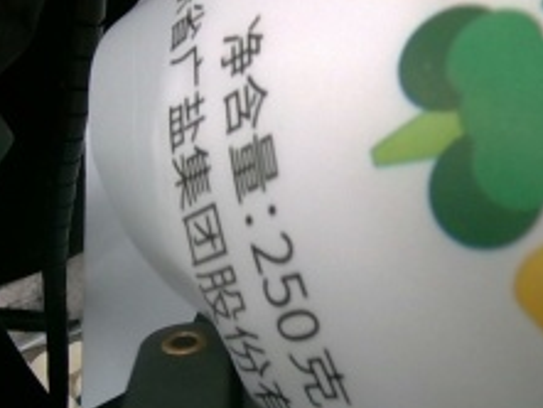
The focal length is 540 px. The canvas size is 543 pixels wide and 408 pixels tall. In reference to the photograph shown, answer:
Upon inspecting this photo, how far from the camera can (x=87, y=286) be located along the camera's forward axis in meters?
0.255

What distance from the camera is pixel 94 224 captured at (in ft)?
0.954

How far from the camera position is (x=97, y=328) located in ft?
0.756

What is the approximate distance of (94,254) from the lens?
0.890ft

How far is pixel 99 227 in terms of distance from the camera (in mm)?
287
